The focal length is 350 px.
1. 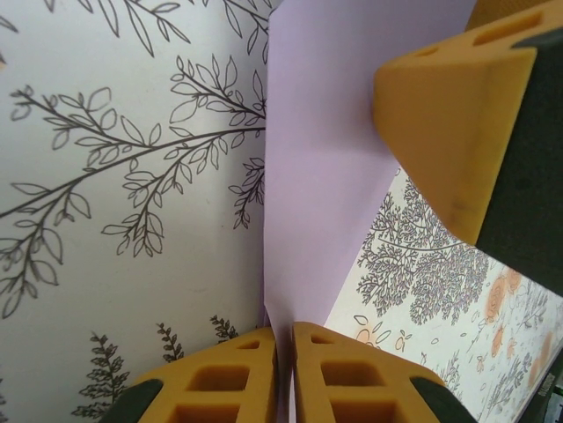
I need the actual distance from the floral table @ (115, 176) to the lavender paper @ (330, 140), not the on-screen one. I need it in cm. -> 5.0 cm.
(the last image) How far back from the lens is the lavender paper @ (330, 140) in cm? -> 8.6 cm.
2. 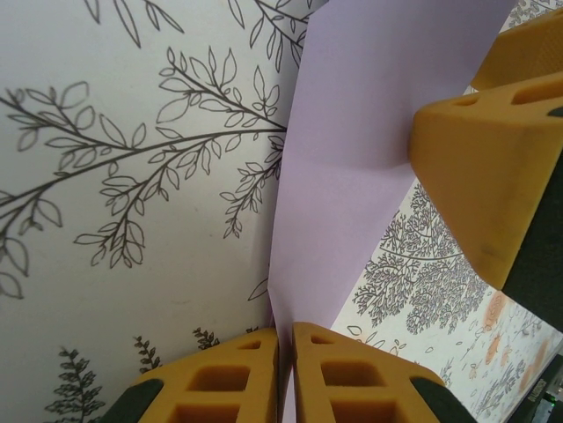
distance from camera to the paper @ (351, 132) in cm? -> 8.9 cm.
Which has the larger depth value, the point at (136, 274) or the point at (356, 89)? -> The point at (356, 89).
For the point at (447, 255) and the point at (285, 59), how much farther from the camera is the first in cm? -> 7.5 cm.
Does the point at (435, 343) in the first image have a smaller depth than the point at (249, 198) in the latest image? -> No.
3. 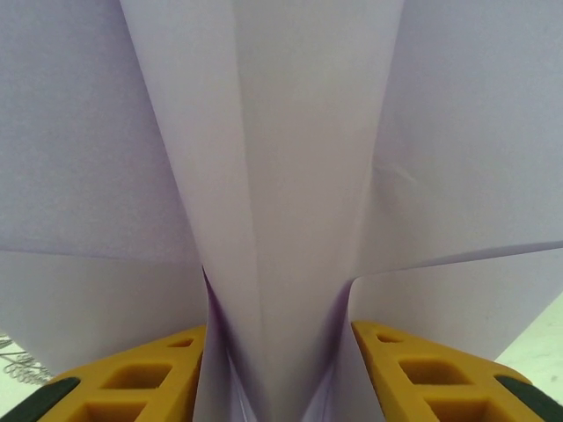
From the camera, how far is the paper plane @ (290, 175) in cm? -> 8.5 cm.
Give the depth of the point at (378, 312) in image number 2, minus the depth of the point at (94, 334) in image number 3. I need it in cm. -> 3.8 cm.
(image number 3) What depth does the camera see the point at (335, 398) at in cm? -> 9.0 cm.
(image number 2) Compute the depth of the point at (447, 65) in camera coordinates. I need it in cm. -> 10.0 cm.
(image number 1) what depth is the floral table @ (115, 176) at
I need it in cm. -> 6.3 cm.
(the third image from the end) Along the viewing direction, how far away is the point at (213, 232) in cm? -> 7.9 cm.
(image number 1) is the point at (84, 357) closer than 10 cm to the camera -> Yes.
